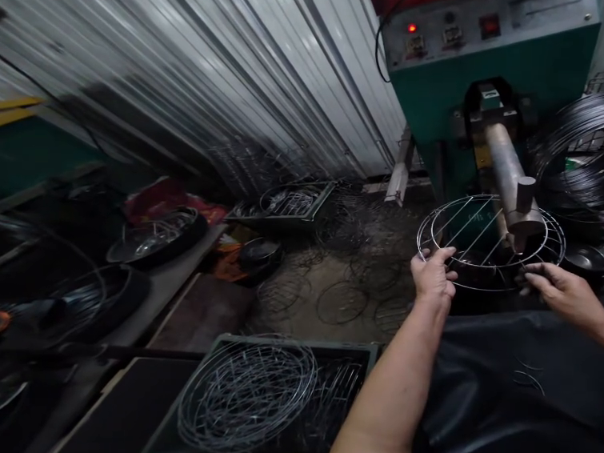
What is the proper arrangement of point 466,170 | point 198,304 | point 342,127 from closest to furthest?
point 466,170
point 342,127
point 198,304

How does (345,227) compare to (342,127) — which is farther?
(345,227)

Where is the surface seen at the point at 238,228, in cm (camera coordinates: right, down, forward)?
(-36.6, 1.2, 197.2)

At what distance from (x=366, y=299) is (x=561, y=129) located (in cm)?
111.4

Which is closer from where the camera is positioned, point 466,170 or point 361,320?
point 466,170

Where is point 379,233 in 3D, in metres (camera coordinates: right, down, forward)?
(0.380, 0.056, 1.310)

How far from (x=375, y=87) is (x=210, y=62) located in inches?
26.88

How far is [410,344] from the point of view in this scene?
30.6cm

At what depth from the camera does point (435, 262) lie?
0.342m

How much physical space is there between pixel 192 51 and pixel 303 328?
1.596 metres

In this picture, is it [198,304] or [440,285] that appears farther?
[198,304]

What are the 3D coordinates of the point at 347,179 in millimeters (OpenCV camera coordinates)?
(244, -365, 1508)

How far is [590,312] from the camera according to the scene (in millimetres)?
195

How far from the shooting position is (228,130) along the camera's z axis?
5.294 ft

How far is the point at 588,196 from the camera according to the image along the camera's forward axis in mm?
370

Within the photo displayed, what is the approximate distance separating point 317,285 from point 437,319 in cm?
115.7

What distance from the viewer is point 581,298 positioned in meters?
0.203

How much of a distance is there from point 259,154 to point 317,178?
0.329m

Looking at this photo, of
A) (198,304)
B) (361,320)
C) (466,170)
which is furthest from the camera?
(198,304)

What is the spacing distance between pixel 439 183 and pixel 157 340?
127.6 cm

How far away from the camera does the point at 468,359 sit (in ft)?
1.314

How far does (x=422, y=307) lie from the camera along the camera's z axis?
1.051ft

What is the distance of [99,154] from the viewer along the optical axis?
1677 millimetres
